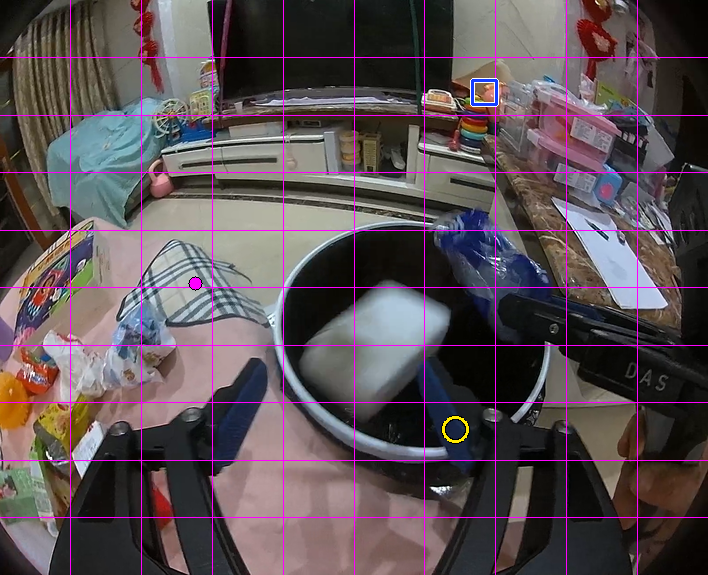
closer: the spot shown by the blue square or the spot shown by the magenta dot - the spot shown by the magenta dot
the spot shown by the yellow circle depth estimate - 7.2 centimeters
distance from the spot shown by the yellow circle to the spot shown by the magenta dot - 25.2 centimeters
